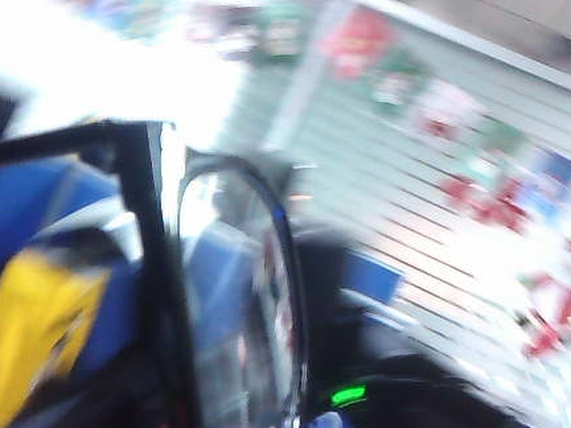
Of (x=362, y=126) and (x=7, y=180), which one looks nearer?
(x=7, y=180)

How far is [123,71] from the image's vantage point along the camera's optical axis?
2406mm

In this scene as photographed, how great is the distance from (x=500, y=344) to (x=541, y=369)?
0.483ft

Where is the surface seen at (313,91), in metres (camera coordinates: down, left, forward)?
(-0.457, -0.106, 2.243)

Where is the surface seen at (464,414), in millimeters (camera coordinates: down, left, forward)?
(111, -99, 327)

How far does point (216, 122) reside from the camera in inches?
90.71

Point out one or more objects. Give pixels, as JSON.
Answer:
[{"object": "glasses", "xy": [246, 340]}]

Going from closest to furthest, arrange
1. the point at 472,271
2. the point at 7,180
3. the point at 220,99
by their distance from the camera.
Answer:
the point at 7,180, the point at 472,271, the point at 220,99

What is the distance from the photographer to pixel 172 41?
2.38 m

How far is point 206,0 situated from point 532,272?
1581 millimetres

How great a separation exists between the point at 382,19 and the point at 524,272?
1.05 m

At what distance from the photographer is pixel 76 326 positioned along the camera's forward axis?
0.92m

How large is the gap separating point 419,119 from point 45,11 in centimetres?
157.8

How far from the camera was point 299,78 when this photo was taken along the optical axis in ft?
7.42

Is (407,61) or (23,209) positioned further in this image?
(407,61)

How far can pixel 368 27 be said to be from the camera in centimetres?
223.4

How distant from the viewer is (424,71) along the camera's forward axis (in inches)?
85.36

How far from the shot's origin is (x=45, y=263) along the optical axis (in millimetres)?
858
